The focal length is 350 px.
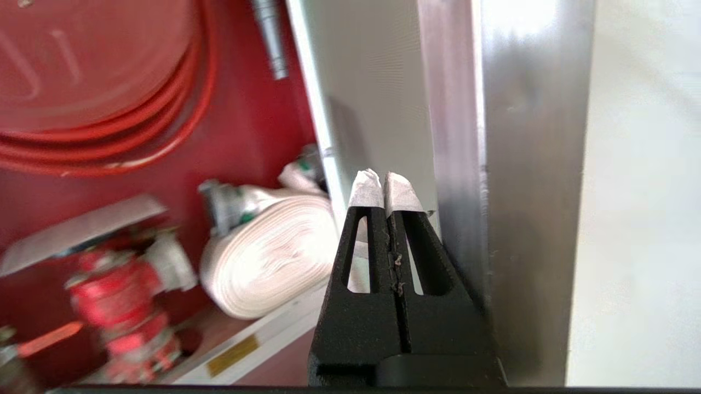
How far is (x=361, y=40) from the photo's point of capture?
511 mm

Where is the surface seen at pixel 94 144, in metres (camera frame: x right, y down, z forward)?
(-0.371, -0.081, 0.512)

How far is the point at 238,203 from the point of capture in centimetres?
65.3

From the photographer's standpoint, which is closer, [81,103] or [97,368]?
[81,103]

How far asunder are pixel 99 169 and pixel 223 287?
0.885ft

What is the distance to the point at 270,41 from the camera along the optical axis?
0.637 meters

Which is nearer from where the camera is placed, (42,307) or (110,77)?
(110,77)

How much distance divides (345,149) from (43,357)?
602mm

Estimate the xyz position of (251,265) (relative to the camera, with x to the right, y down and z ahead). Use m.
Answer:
(-0.186, 0.119, 0.663)

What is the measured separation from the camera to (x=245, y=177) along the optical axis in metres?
0.747

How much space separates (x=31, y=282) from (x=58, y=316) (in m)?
0.073

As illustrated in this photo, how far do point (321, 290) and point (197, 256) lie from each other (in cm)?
25.5

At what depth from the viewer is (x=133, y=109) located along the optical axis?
49.9 cm

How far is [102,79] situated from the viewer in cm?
44.7

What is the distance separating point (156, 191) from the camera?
25.41 inches

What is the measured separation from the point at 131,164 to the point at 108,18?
0.208 meters

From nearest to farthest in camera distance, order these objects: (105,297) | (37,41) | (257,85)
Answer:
(37,41) → (105,297) → (257,85)

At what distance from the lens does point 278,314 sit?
677 mm

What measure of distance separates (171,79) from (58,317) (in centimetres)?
44.3

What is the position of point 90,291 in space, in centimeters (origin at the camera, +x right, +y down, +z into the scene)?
(-37.9, 13.1, 51.5)

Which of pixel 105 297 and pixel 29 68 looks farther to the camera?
pixel 105 297

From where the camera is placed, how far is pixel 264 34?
0.631 meters

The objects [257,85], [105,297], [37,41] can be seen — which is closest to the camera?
[37,41]
